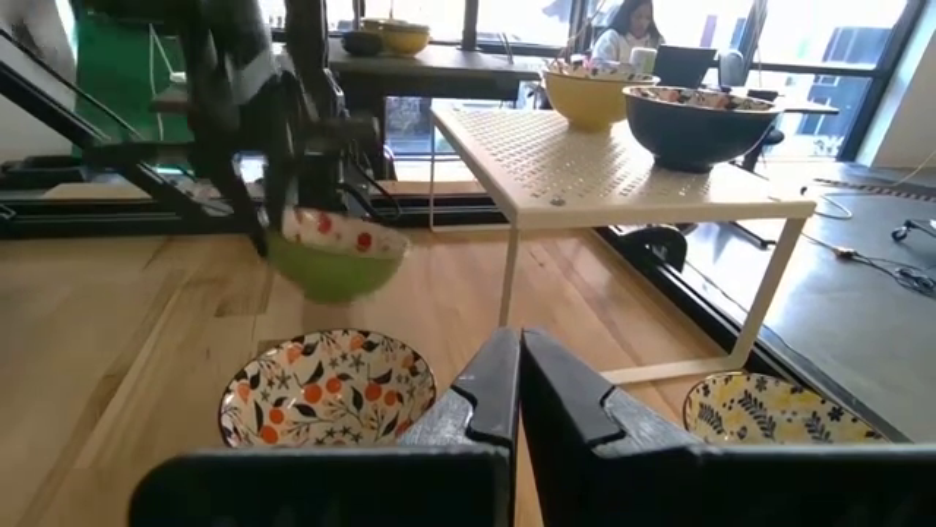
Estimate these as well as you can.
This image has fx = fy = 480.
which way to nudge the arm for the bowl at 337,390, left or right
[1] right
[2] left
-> [2] left
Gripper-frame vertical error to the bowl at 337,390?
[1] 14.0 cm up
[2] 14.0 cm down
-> [2] 14.0 cm down
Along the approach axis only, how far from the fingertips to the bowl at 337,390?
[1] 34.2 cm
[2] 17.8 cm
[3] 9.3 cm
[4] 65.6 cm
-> [2] 17.8 cm
